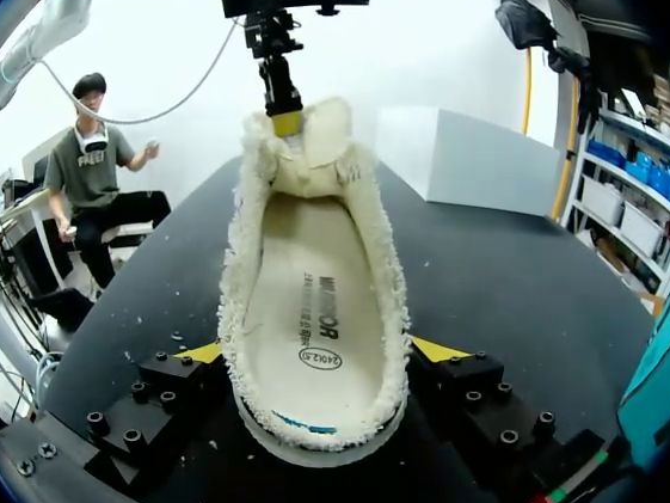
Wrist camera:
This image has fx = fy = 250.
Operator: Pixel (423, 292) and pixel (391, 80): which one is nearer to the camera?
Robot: pixel (423, 292)
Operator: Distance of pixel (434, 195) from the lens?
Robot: approximately 35.8 centimetres
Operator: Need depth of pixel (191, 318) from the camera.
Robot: approximately 14.2 centimetres
